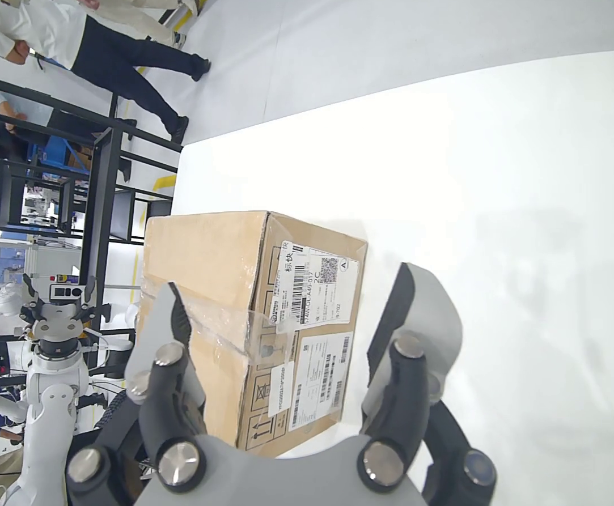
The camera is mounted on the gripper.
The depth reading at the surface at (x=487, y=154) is 27 centimeters.
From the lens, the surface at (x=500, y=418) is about 23 centimeters away.
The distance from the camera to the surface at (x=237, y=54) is 152 centimeters.
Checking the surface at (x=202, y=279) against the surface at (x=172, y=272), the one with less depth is the surface at (x=202, y=279).
